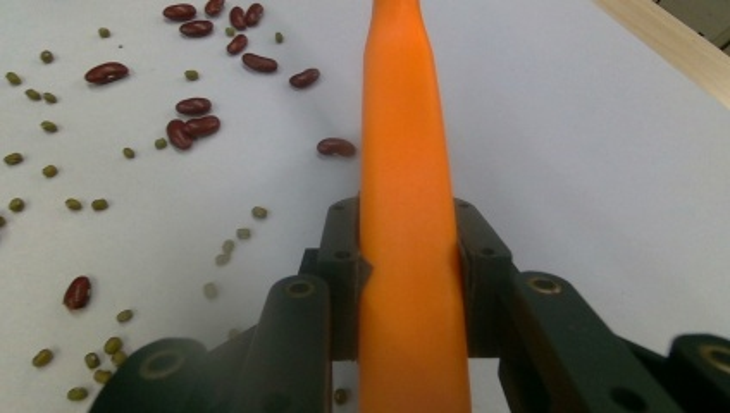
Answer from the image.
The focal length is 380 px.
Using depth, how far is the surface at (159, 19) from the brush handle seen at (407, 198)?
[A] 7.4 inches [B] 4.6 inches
[A] 7.4 inches
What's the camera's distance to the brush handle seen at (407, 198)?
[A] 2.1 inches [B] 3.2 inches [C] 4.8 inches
[B] 3.2 inches
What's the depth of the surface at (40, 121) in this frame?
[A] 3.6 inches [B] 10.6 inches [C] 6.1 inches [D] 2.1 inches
[C] 6.1 inches
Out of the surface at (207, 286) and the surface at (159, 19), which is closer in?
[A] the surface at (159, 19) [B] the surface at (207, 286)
[B] the surface at (207, 286)
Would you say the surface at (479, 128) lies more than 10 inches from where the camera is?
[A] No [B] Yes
[A] No
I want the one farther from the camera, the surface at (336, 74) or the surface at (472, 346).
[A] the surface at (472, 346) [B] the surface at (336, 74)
[B] the surface at (336, 74)
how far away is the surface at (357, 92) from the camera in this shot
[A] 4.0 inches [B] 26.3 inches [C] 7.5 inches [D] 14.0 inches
[C] 7.5 inches
